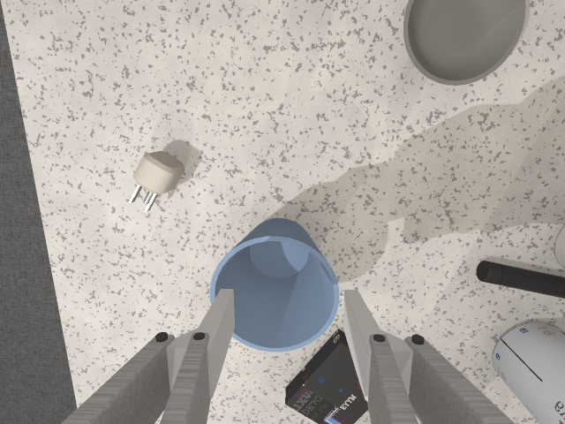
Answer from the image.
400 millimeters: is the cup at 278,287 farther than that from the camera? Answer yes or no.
No
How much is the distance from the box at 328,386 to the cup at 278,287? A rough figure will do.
About 103 millimeters, straight-line.
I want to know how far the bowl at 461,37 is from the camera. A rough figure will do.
213 millimeters, roughly.
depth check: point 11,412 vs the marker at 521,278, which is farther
Point 11,412, I'd say.
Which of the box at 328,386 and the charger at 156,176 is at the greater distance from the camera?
I think the box.
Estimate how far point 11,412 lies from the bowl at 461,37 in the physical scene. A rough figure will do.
Looks like 1712 millimeters.
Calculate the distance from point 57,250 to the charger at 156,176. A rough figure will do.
approx 133 millimeters
